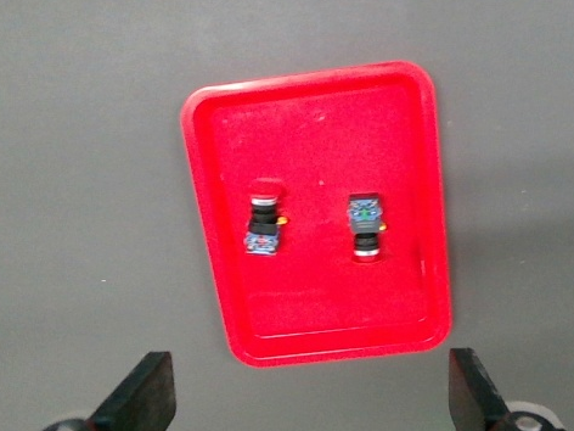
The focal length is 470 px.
1. I'm about to grab the red tray @ 332,135. How wide is it?
a) 26.7 centimetres
b) 8.9 centimetres
c) 46.4 centimetres
d) 15.4 centimetres
a
